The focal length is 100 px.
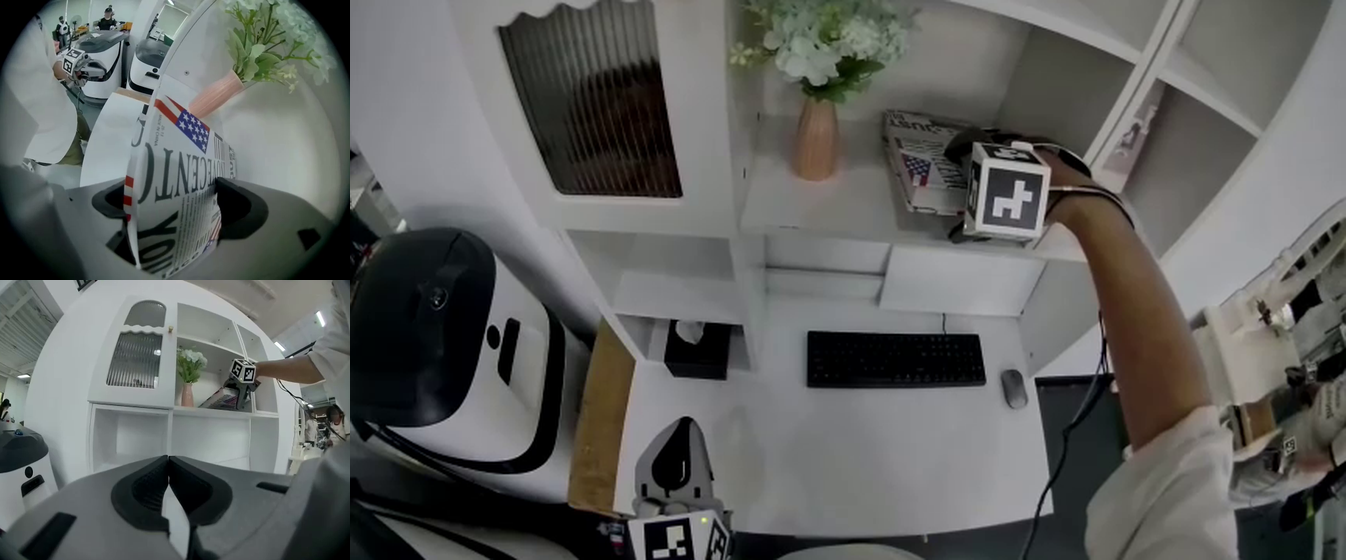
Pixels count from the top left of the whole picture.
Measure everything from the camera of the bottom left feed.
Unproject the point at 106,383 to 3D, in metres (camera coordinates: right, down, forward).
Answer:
(-0.230, -0.118, 0.272)

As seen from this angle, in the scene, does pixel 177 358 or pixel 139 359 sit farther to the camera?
pixel 177 358

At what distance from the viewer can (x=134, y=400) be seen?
292 mm

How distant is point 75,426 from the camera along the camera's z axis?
0.433m

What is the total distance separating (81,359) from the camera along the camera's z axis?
1.396 ft

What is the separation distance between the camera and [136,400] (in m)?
0.294

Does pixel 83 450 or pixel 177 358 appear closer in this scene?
pixel 177 358

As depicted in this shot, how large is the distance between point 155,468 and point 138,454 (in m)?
0.511

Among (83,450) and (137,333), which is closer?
(137,333)

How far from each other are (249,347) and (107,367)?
1.031 metres

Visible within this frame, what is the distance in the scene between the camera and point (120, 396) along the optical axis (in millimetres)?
283

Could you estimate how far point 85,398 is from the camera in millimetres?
446

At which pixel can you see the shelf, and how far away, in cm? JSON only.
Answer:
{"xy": [217, 412], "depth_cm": 38.1}

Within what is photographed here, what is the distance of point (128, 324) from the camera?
0.923ft

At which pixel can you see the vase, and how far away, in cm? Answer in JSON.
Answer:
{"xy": [187, 394], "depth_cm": 44.8}

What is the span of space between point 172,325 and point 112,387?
0.367 m

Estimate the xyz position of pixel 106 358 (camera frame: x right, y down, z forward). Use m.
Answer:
(-0.244, -0.217, 0.268)

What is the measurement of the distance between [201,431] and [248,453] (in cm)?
48.0

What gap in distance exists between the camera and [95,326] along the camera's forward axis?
0.426 m

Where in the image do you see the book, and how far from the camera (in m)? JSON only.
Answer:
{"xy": [220, 397], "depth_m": 0.385}
